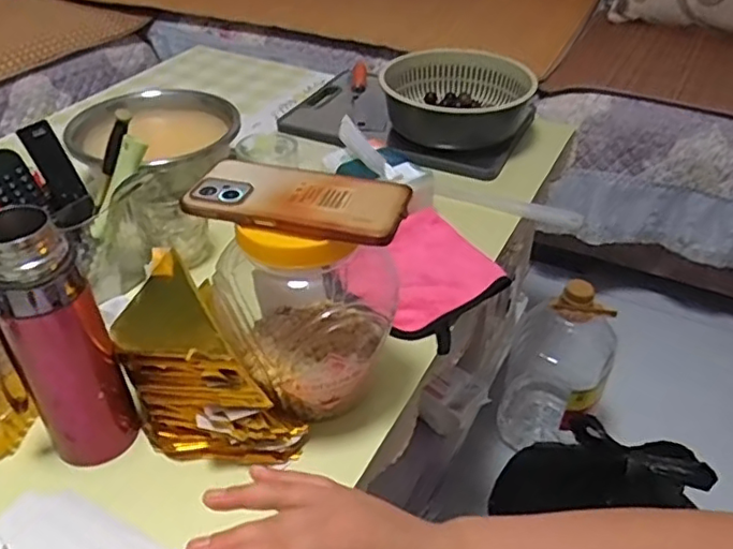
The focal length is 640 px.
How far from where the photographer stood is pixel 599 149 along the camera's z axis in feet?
4.105

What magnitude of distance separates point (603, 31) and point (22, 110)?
1309 mm

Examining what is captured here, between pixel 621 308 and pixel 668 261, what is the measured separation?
14.8 centimetres

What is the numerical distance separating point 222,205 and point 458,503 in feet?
2.333

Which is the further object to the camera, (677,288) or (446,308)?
(677,288)

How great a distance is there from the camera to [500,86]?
39.84 inches

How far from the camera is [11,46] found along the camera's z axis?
61.42 inches

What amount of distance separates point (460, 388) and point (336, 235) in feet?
2.057

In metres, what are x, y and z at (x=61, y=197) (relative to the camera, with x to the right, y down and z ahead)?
(-0.325, -0.082, 0.689)

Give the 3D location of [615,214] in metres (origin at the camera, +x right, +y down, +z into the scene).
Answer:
(0.512, -0.122, 1.315)

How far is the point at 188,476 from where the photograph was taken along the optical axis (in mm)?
523

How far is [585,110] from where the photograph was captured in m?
1.257

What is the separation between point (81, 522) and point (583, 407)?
2.490ft

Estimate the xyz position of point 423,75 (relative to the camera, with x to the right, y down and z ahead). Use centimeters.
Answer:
(9.0, -31.3, 100.9)

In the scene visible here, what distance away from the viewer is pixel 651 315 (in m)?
1.423

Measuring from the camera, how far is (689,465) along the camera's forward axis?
772 millimetres

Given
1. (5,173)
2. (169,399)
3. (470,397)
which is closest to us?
(169,399)

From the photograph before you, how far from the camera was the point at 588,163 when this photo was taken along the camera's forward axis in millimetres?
1270

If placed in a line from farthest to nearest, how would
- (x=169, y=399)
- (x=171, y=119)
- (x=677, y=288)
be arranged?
(x=677, y=288) > (x=171, y=119) > (x=169, y=399)

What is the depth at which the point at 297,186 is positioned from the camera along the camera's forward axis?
49.3 cm

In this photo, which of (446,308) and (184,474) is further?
(446,308)

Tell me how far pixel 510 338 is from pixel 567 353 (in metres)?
0.131

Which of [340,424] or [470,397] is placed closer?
[340,424]
